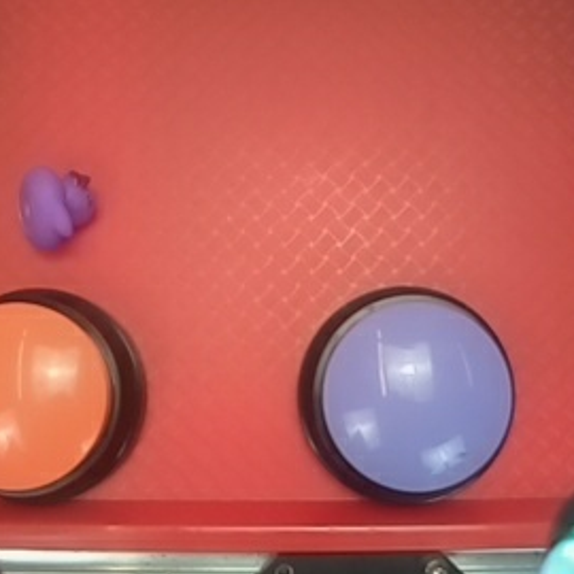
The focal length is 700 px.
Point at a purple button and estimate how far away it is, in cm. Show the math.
Position in the image: (409, 394)
Edges: (407, 290), (407, 500)
Size in pixels = 500 - 290 = 210 px
Real size ≈ 7.8 cm
Distance from the camera = focal length · real size / size in pixels = 700 · 7.8 / 210 = 26.0 cm
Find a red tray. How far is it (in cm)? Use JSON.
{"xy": [288, 62], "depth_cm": 29.9}
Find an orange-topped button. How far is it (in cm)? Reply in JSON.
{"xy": [28, 398], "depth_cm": 25.5}
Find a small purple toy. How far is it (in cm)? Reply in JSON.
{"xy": [56, 207], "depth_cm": 26.9}
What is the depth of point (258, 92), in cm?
29.8
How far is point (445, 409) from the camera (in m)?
0.255
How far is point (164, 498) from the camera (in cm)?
28.6
